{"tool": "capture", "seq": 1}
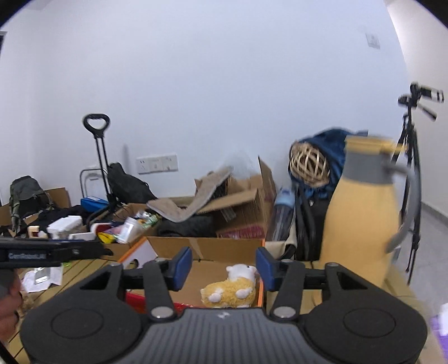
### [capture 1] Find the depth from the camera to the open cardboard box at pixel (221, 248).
Estimated at 20.3 inches.

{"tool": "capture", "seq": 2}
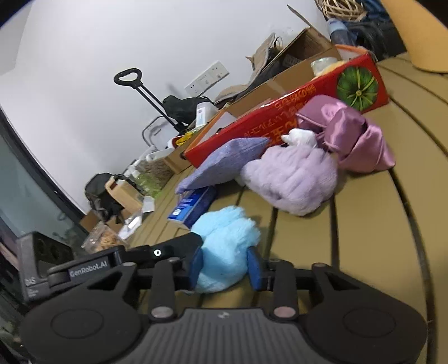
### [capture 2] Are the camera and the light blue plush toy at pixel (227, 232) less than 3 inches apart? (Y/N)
N.

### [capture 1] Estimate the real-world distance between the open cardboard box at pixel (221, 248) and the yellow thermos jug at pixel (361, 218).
roughly 13.7 inches

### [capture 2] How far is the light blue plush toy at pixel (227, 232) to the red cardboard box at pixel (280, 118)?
Around 7.1 inches, point to point.

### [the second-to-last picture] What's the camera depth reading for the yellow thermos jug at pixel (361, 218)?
9.7 inches or so.

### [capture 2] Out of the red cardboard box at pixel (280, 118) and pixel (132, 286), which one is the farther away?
I think the red cardboard box at pixel (280, 118).

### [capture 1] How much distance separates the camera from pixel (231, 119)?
Maybe 37.9 inches.

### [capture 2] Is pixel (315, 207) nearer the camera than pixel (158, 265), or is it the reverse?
Pixel (158, 265), it seems.

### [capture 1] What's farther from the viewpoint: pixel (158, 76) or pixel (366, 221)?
The farther one is pixel (158, 76).

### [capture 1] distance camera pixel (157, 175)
Roughly 44.2 inches.

